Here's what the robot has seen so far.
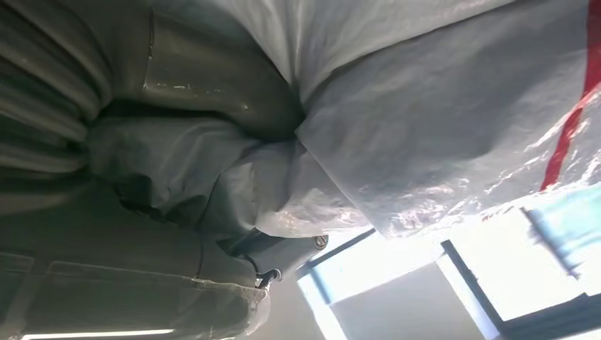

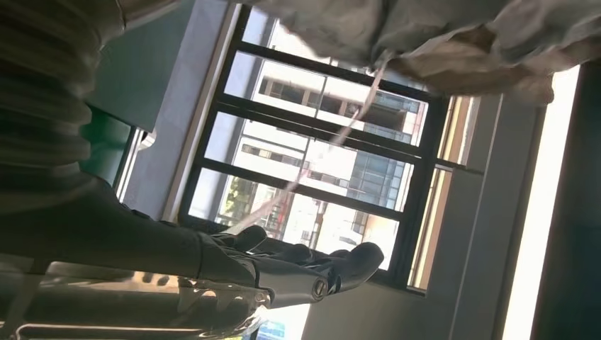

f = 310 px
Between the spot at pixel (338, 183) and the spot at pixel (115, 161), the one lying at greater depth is the spot at pixel (338, 183).
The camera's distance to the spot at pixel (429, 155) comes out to 2.72 metres.
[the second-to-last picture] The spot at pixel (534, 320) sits 1.97 metres from the camera.
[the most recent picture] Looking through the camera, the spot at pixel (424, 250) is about 2.59 metres away.
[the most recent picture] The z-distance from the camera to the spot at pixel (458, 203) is 2.59 metres.
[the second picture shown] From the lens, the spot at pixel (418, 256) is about 2.58 metres away.
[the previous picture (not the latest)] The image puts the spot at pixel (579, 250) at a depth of 1.95 metres.
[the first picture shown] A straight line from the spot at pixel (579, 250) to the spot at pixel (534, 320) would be 0.54 metres long.
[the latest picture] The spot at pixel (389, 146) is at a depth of 2.80 metres.
